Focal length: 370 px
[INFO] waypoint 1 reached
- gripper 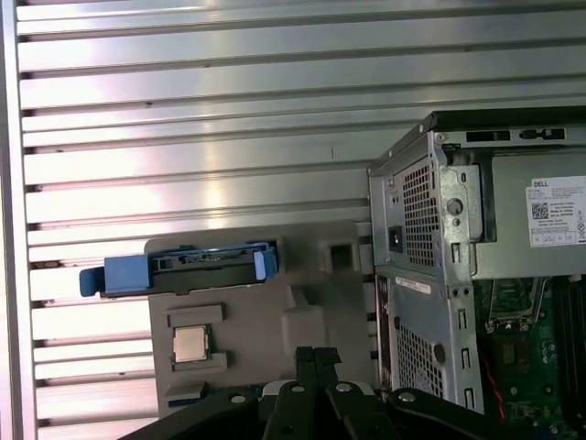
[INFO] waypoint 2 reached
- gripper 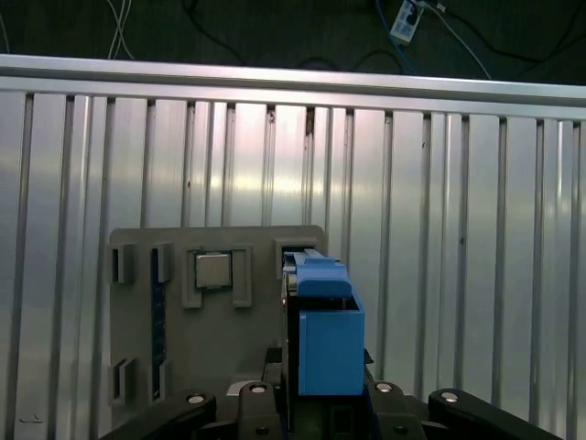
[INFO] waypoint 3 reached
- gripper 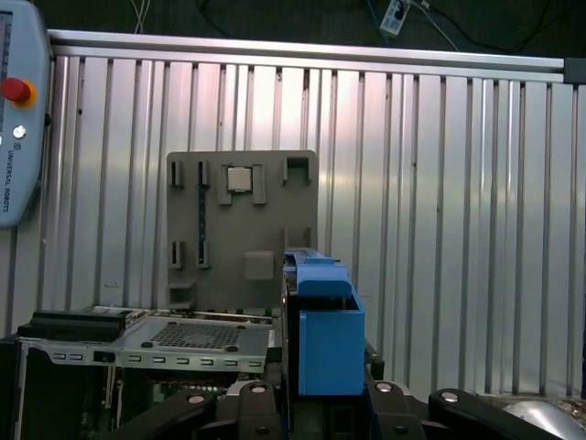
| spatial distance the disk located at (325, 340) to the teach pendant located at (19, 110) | 21.3 inches |
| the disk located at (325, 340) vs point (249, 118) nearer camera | the disk located at (325, 340) |
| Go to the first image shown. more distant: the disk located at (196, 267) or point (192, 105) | point (192, 105) |
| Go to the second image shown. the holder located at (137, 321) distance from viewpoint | 13.6 inches |
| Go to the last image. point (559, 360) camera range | 20.5 inches |
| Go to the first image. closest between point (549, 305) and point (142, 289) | point (142, 289) |
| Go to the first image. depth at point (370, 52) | 15.4 inches |
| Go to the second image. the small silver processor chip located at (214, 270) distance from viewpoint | 13.4 inches |
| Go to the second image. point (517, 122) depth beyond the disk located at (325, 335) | 10.2 inches |
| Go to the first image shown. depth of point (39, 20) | 15.2 inches |
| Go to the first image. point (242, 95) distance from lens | 15.2 inches |
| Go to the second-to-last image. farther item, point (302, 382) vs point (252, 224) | point (252, 224) |
